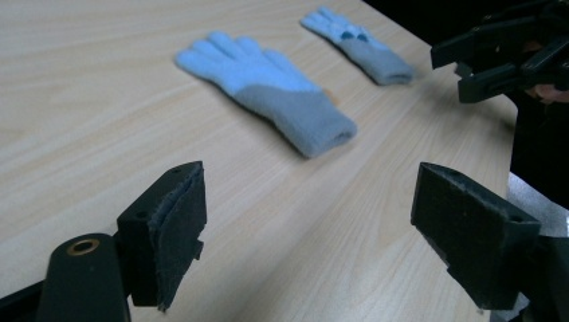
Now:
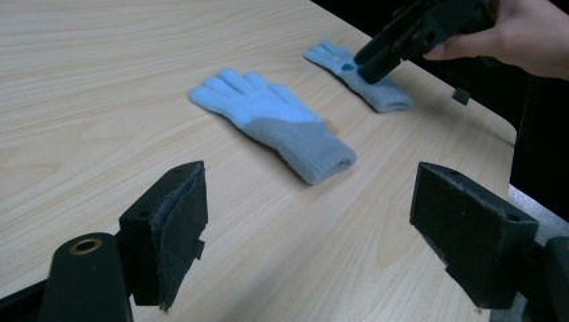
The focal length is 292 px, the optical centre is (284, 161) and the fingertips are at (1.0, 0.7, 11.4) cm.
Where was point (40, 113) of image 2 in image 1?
[1, 72]
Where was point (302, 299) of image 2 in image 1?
[300, 280]
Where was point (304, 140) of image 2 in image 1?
[301, 110]
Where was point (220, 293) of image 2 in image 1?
[210, 273]
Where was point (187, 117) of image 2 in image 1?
[172, 83]
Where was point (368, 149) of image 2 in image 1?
[369, 122]
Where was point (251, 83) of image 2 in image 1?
[244, 49]
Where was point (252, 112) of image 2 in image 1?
[245, 78]
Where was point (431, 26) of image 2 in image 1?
out of view
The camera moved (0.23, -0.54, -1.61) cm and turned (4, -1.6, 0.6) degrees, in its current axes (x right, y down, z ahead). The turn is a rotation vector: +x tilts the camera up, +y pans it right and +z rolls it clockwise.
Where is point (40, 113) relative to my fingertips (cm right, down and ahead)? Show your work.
Same point in image 1: (1, 72)
Lens distortion: small
Without the rotation = (1, 72) rotated by (-4, 1.6, -0.6) degrees = (20, 99)
Disparity in x = 20 - 40 = -20 px
Pixels from centre = 20 - 284 = -264 px
Depth = (focal length · move right - pixels from centre · move ahead) / disparity = (292 · 0.23 - (-264) · (-1.61)) / (-20) = (67.16 - 425.04) / (-20) = -357.88 / (-20) = 17.9 cm
Right of the camera ≈ -15.1 cm
Down from the camera ≈ -3.0 cm
Offset = (right, down, depth) - fingertips = (-15.1, -3.0, 17.9) - (1.0, 0.7, 11.4) = (-16.1, -3.7, 6.5) cm
If I closed now, would that point be between the fingertips? no
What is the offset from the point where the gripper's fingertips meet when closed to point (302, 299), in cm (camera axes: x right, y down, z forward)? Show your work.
Same point in image 1: (300, 280)
Lens distortion: small
Without the rotation = (300, 280) rotated by (-4, 1.6, -0.6) degrees = (310, 305)
Disparity in x = 310 - 302 = 8 px, too small to triangulate
Depth ≈ 14.9 cm
Right of the camera = (x - centre x) · depth / focal length = (302 - 284) · 14.9 / 292 = 0.9 cm
Down from the camera = (y - centre y) · depth / focal length = (299 - 161) · 14.9 / 292 = 7.0 cm
Offset = (right, down, depth) - fingertips = (0.9, 7.0, 14.9) - (1.0, 0.7, 11.4) = (-0.1, 6.3, 3.5) cm
If I closed now, would that point be between the fingertips? no
